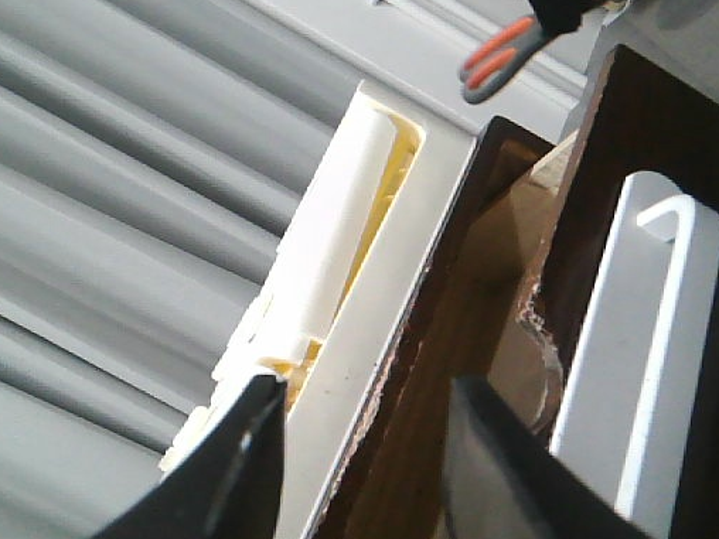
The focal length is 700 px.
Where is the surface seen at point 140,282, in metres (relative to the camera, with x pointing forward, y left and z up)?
(0.846, 0.263, -0.015)

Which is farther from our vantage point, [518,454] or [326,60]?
[326,60]

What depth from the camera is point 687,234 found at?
0.221 m

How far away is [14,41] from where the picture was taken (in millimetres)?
927

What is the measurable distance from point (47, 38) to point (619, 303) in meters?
1.001

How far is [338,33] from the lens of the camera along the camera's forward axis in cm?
119.4

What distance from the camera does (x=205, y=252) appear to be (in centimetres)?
92.3

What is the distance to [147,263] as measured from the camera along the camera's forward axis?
2.752 feet

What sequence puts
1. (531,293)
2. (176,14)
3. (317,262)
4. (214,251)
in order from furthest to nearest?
(176,14) → (214,251) → (317,262) → (531,293)

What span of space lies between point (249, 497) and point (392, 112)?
0.297 metres

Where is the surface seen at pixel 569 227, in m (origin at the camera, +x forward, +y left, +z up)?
(0.249, -0.075, 0.015)

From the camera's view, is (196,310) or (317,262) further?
(196,310)

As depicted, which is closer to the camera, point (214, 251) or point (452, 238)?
point (452, 238)

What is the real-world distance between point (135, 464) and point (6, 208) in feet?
1.093

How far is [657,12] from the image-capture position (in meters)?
0.872

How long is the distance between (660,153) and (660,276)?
5.9cm

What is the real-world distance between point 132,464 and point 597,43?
896 millimetres

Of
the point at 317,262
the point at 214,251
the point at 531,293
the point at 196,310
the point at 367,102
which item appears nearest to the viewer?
the point at 531,293

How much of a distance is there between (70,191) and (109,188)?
52mm

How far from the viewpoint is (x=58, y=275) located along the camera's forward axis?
840mm

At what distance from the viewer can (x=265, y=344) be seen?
1.041 ft

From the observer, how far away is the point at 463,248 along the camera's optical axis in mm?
344

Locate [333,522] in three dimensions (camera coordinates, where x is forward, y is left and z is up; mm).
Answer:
(279, 10, -98)
